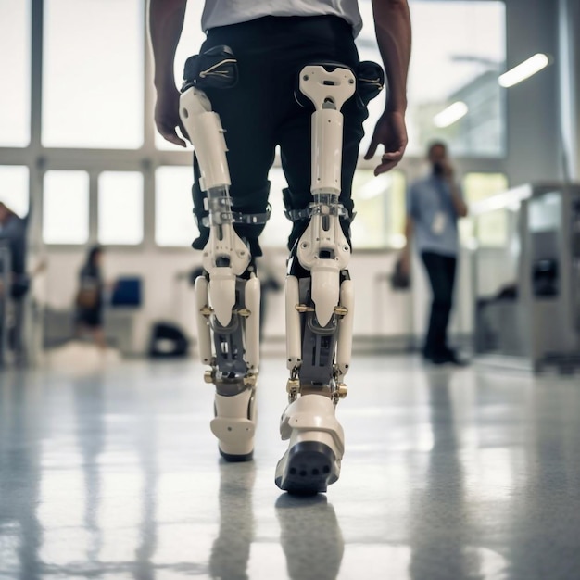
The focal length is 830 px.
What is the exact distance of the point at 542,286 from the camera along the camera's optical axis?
5.33 meters

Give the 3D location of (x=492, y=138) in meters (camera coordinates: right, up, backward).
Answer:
(2.42, 1.81, -9.91)

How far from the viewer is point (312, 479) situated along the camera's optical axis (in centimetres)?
140

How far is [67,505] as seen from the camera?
1.40m

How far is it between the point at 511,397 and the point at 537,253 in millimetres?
2158

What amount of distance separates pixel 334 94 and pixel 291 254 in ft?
1.02

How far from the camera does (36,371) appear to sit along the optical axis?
5.90 meters

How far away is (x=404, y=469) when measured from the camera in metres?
1.75

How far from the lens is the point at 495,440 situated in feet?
7.10

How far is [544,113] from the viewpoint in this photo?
9.83 m

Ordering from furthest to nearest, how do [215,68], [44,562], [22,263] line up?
[22,263] → [215,68] → [44,562]

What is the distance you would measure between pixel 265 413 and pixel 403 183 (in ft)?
23.3

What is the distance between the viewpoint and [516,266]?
550 centimetres

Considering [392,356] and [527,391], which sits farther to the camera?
[392,356]

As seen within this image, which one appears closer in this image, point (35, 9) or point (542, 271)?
point (542, 271)

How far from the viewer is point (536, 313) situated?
5250mm

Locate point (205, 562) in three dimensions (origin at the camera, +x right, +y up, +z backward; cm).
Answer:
(-11, -34, -103)

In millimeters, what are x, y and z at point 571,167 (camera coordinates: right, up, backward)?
(3243, 1416, -9555)

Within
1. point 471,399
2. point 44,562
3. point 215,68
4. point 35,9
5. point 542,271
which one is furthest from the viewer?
point 35,9

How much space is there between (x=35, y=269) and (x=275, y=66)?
687 cm

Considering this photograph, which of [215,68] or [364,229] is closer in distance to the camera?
[215,68]

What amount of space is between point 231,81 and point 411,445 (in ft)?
3.42

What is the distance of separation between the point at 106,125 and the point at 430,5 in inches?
160
